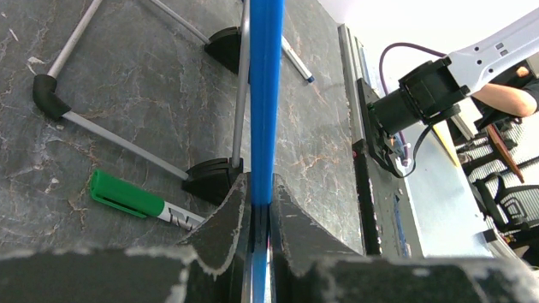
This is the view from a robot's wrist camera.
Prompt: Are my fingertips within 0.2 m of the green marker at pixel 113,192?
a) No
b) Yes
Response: b) Yes

